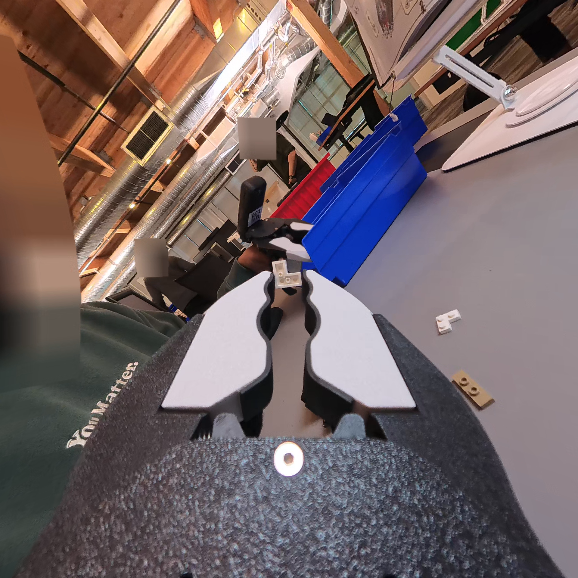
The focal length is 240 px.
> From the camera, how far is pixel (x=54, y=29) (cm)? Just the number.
222.3
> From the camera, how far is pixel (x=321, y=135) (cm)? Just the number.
357.2
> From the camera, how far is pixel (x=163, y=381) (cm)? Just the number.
6.9
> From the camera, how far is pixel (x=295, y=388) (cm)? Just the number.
28.8
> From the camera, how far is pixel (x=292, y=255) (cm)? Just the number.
38.3
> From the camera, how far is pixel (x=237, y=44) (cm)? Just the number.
313.3
